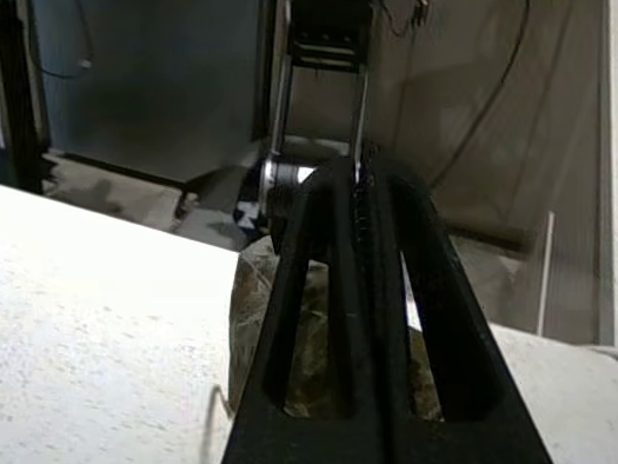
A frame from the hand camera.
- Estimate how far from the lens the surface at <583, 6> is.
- Depth: 1.44 m.
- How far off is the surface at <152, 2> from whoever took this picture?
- Maybe 1.66 m.
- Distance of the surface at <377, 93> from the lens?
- Maybe 1.69 m.
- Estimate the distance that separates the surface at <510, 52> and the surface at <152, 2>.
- The distance is about 0.78 m.
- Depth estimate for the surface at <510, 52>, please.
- Around 1.54 m.
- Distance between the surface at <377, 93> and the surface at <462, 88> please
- Somewhere around 0.19 m.
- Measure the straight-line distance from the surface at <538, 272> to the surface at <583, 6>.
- Approximately 0.52 m.
